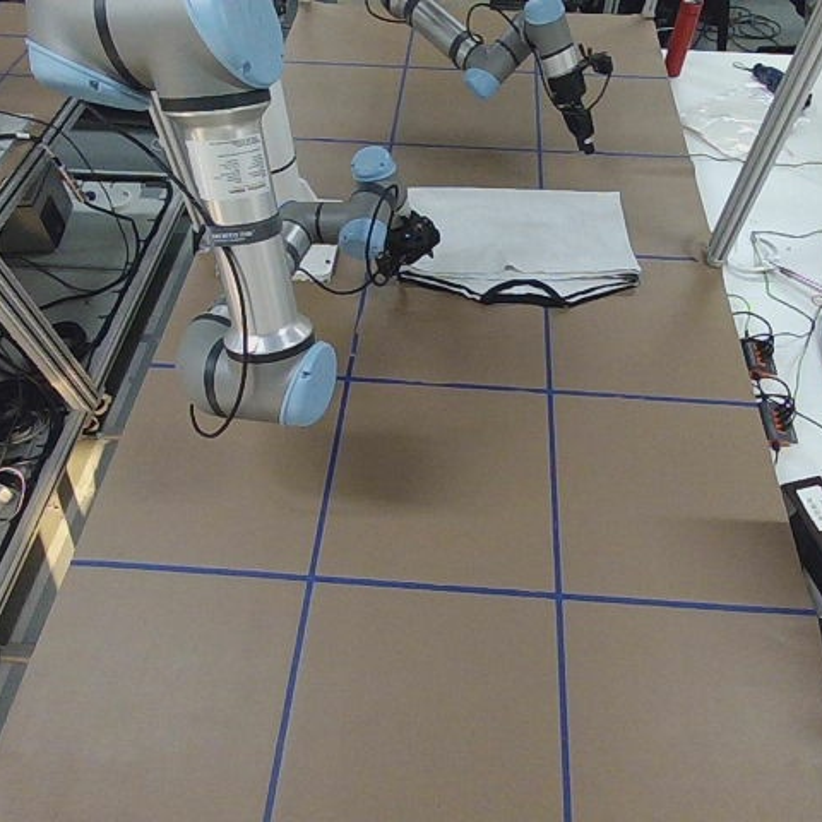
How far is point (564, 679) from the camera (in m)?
0.936
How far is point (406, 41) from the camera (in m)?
2.044
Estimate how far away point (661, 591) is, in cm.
101.1
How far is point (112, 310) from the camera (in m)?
2.319
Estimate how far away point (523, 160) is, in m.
1.682
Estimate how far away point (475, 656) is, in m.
0.955
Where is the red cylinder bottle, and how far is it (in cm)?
(687, 26), 199.6 cm
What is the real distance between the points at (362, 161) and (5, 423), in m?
1.537
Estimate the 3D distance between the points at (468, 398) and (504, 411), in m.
0.075
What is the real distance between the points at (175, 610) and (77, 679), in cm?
15.7
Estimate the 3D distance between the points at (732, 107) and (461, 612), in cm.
183.0
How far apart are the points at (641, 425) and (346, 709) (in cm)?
71.2
